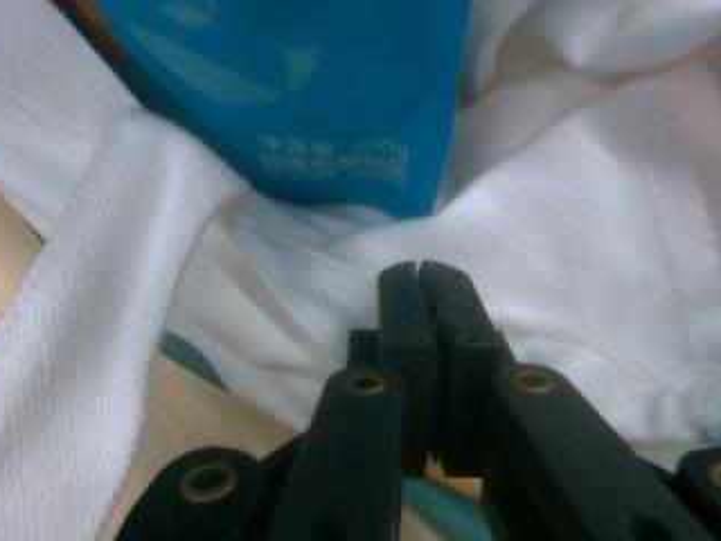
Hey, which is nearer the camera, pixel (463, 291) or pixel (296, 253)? Pixel (463, 291), by the look of it.
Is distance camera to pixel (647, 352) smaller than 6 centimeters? no
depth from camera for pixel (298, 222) Roughly 14.0 centimeters.
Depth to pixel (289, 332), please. Close to 12.3 centimeters.
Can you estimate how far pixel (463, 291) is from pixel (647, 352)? About 6.7 centimeters, straight-line.
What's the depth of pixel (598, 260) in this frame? About 13.0 centimeters.
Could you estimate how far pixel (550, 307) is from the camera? It's 12.7 centimeters away.
